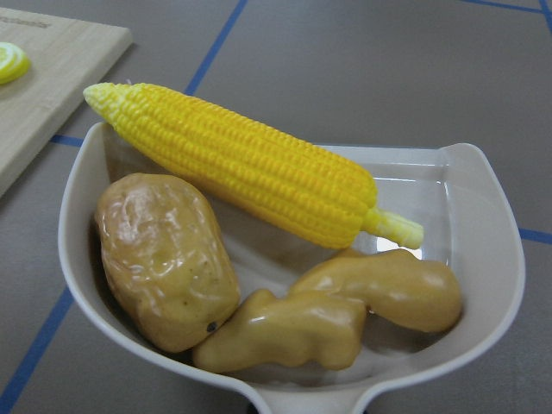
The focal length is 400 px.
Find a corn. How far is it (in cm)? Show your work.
Position in the image: (294, 185)
Edges: (236, 204), (270, 127)
Apparent span = sqrt((270 - 236)**2 + (204 - 127)**2) = 84 px
True span ~ 5.1 cm
Distance from the camera = focal length * true span / apparent span = 400 * 5.1 / 84 = 24.3 cm
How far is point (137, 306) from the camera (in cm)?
17.8
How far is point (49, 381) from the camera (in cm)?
23.6
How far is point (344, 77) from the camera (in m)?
0.429
